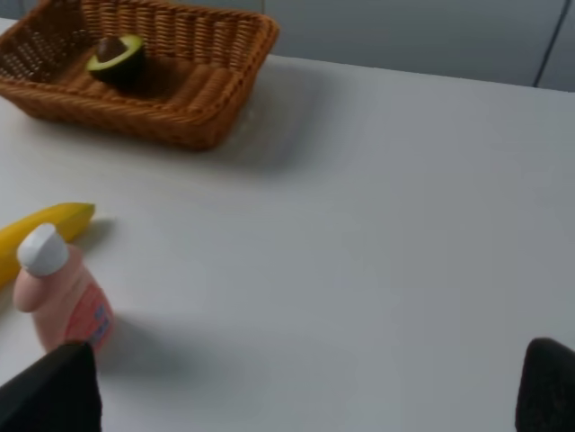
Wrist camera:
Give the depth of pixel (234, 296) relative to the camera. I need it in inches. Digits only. 17.1
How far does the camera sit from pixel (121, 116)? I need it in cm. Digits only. 51.4
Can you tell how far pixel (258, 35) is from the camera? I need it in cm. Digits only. 59.4
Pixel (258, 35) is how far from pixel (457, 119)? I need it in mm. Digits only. 233
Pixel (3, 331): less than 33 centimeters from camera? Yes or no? no
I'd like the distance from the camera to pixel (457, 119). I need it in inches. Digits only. 23.3
